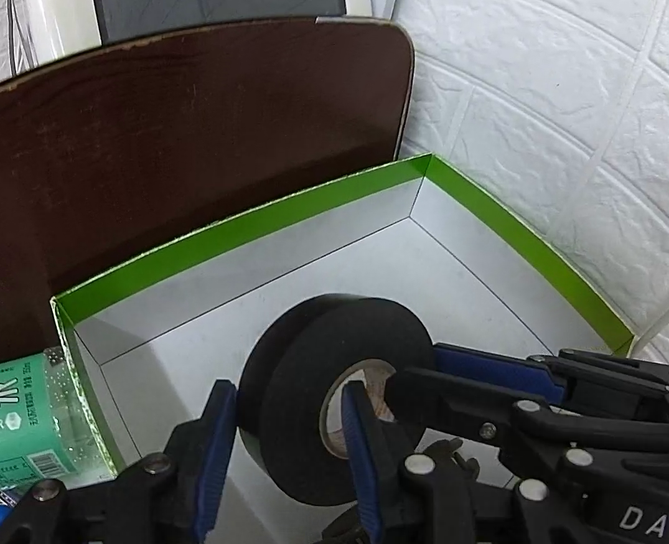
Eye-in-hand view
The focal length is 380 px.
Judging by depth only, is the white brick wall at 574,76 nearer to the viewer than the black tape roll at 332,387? Nope.
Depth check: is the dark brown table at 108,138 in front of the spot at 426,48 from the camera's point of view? Yep.
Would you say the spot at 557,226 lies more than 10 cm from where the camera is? Yep.
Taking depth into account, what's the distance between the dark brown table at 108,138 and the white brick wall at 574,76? About 24.6 cm.
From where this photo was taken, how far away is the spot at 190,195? About 17.5 cm.
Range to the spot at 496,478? About 18.5 cm.
